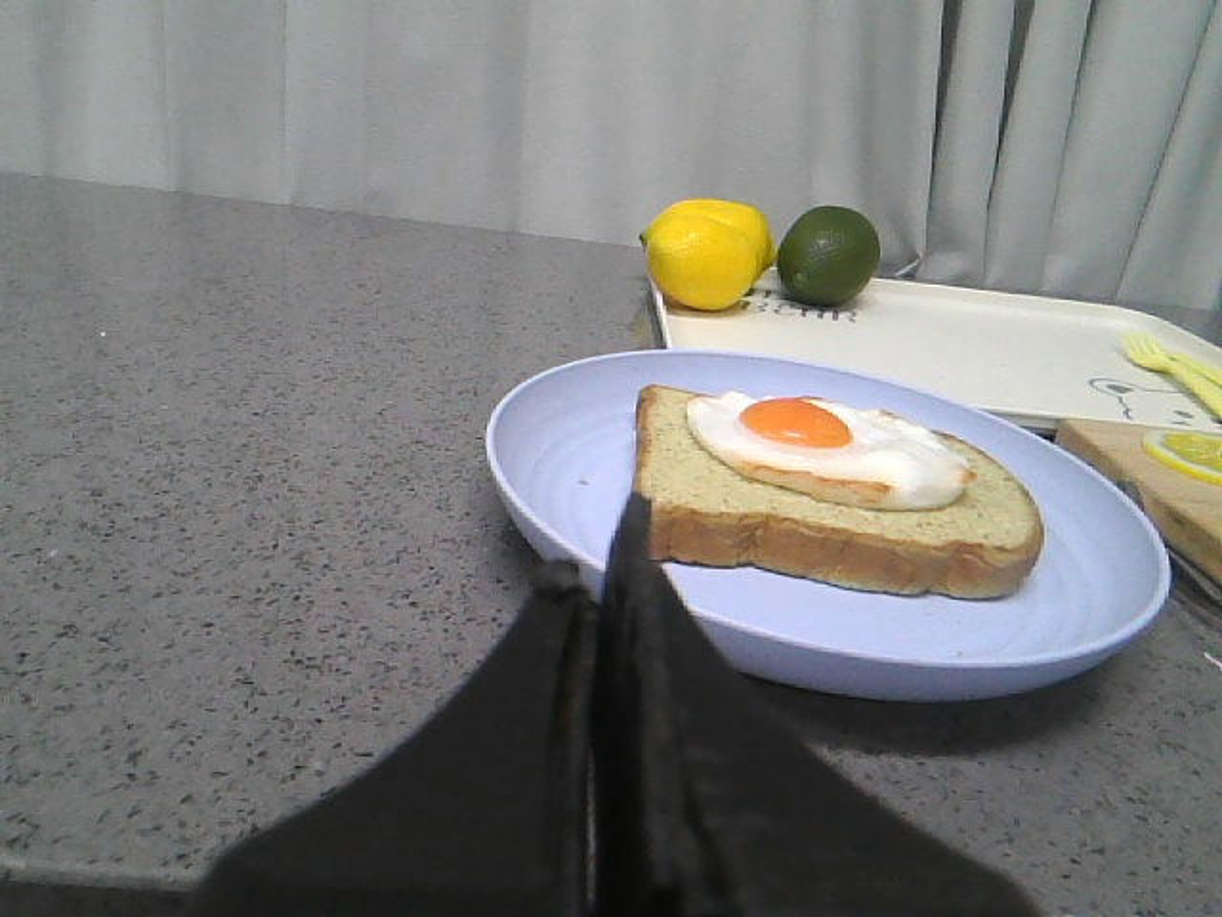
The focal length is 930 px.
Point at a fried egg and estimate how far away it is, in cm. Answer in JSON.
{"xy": [829, 449], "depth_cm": 32.6}
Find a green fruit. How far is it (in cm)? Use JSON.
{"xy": [829, 253], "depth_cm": 61.9}
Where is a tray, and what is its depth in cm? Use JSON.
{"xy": [1037, 362], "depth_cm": 58.5}
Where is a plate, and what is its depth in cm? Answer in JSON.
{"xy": [562, 430], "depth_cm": 36.4}
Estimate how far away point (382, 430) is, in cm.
38.2
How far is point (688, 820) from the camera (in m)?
0.064
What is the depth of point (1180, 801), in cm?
23.6
